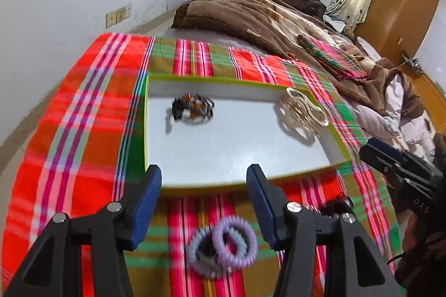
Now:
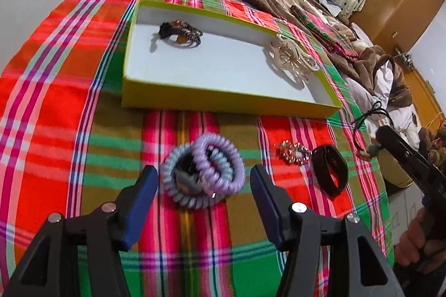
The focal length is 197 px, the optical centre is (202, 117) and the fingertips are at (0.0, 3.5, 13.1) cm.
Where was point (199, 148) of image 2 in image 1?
[217, 235]
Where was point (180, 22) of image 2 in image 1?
[192, 95]
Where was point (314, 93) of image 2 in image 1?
[324, 146]
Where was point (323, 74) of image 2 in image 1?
[333, 121]
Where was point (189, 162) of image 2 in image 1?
[210, 248]
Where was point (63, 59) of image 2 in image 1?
[83, 145]
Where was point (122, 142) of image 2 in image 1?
[151, 230]
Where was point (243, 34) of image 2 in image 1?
[254, 94]
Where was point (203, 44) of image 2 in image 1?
[216, 115]
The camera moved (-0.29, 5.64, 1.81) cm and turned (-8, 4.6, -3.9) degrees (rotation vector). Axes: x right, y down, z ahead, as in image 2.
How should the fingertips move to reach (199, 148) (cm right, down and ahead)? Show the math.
Match in image 1: (217, 235)
Lens distortion: too large to triangulate
Estimated depth ~ 13.6 cm
Right of the camera = (x - centre x) * depth / focal length = (199 - 202) * 13.6 / 197 = -0.2 cm
Down from the camera = (y - centre y) * depth / focal length = (148 - 117) * 13.6 / 197 = 2.1 cm
From the fingertips = (right, down, depth) - fingertips = (-0.2, 2.1, 13.6) - (0.0, 3.5, 13.1) = (-0.2, -1.4, 0.5) cm
Between the fingers? maybe
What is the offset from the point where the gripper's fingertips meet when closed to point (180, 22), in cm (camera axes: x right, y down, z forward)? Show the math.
Match in image 1: (192, 95)
Lens distortion: too large to triangulate
Estimated depth ~ 22.8 cm
Right of the camera ~ -2.7 cm
Down from the camera ~ -12.2 cm
From the fingertips = (right, down, depth) - fingertips = (-2.7, -12.2, 22.8) - (0.0, 3.5, 13.1) = (-2.7, -15.7, 9.7) cm
Between the fingers? no
